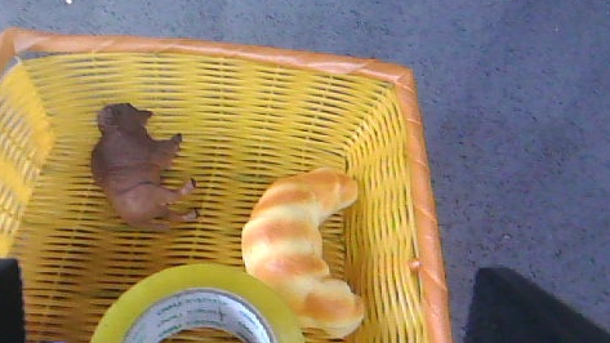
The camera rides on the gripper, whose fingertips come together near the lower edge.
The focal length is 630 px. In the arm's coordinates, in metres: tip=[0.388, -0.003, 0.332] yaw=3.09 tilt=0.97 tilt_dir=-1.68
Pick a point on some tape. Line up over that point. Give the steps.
Tape: pixel (179, 298)
Going straight down, the gripper lands: below the picture
Gap right in the picture ≈ -0.027 m
Gap up in the picture ≈ 0.093 m
Picture right, in the arm's axes = (cos(yaw), sin(yaw)) = (cos(3.09), sin(3.09)) = (-0.999, 0.052)
Picture up, in the arm's axes = (-sin(yaw), cos(yaw)) = (-0.052, -0.999)
Move = gap right · picture right + gap up · picture up = -0.027 · (-0.999, 0.052) + 0.093 · (-0.052, -0.999) = (0.022, -0.094) m
New position = tip + move = (0.388, -0.003) + (0.022, -0.094) = (0.410, -0.097) m
Distance to move = √(0.022² + (-0.094)²) = 0.097 m
Lined up before the move (within 0.02 m)? 0.097 ≥ 0.02, so no
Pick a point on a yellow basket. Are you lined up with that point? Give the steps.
Yellow basket: pixel (4, 187)
Going straight down, the gripper lands: below the picture
Gap right in the picture ≈ -0.142 m
Gap up in the picture ≈ 0.174 m
Picture right, in the arm's axes = (cos(yaw), sin(yaw)) = (cos(3.09), sin(3.09)) = (-0.999, 0.052)
Picture up, in the arm's axes = (-sin(yaw), cos(yaw)) = (-0.052, -0.999)
Move = gap right · picture right + gap up · picture up = -0.142 · (-0.999, 0.052) + 0.174 · (-0.052, -0.999) = (0.133, -0.181) m
New position = tip + move = (0.388, -0.003) + (0.133, -0.181) = (0.521, -0.184) m
Distance to move = √(0.133² + (-0.181)²) = 0.225 m
Lined up (within 0.02 m)? 0.225 ≥ 0.02, so no
